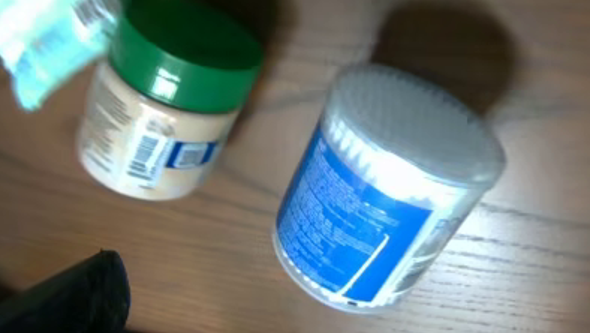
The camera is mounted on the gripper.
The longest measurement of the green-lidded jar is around 0.097 m.
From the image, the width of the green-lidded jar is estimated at 0.063 m.
